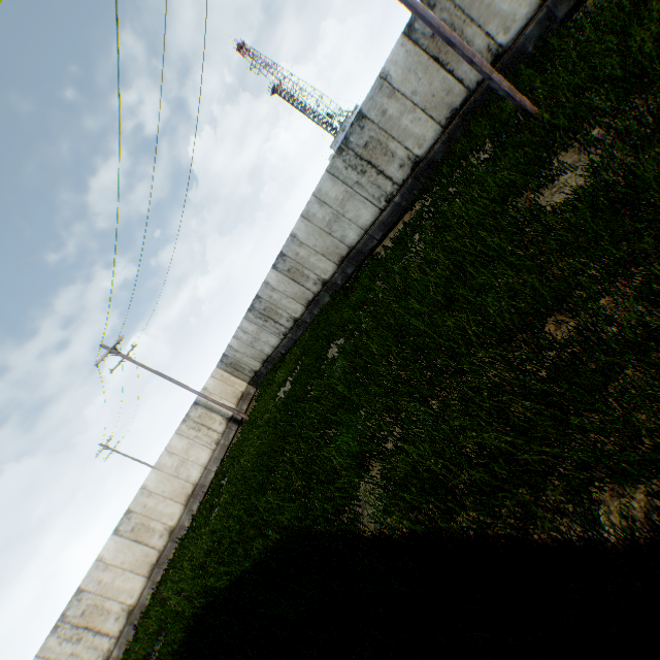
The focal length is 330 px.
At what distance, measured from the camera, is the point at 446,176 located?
10.8 metres

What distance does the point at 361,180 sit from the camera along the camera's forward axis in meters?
13.6

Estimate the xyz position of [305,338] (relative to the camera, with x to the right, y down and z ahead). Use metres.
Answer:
(-1.32, 0.48, 17.94)

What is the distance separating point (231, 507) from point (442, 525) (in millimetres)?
10610

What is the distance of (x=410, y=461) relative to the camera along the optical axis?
15.2 feet

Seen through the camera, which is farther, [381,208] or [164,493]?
[164,493]

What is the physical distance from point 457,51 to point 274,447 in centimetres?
1234

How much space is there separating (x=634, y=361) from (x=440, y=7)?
11754 millimetres

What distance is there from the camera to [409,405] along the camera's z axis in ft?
18.1

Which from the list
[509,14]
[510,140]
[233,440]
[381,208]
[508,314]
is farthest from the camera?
[233,440]

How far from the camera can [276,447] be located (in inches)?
480

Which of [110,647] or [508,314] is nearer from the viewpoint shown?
[508,314]

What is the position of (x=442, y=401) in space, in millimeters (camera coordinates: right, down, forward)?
(1667, 1058, 4871)

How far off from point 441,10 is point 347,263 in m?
9.40

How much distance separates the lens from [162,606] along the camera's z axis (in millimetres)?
13039

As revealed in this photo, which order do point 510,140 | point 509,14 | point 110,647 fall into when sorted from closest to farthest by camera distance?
point 510,140 → point 509,14 → point 110,647

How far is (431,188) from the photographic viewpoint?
11.2 m

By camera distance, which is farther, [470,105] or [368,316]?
[470,105]

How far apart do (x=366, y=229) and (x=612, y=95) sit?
1044 cm

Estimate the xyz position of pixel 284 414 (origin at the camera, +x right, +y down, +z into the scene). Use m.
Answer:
(-1.87, 3.43, 13.48)

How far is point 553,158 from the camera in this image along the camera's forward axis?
612cm

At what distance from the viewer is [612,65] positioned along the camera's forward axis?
5.39m

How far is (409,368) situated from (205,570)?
10.8 metres
